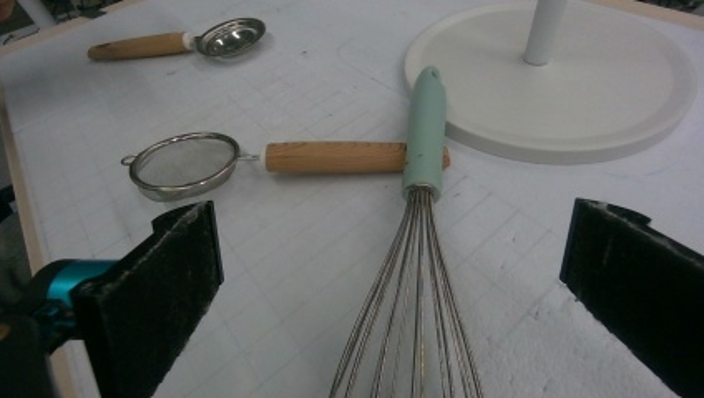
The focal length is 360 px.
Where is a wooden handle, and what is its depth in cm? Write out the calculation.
Location: (311, 156)
Edges: (334, 143), (334, 171)
Size in the image = 171 - 143 = 28 px
Actual size ≈ 1.8 cm
Distance = focal length · actual size / size in the image = 360 · 1.8 / 28 = 23.1 cm
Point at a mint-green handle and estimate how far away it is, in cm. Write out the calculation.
Location: (429, 103)
Edges: (408, 131), (443, 134)
Size in the image = √((443 - 408)² + (134 - 131)²) = 35 px
Actual size ≈ 2.1 cm
Distance = focal length · actual size / size in the image = 360 · 2.1 / 35 = 21.6 cm
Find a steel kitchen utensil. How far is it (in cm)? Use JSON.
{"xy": [231, 37], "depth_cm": 37.4}
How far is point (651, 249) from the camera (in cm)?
6.7
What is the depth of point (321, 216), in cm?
22.7
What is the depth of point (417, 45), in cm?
32.1
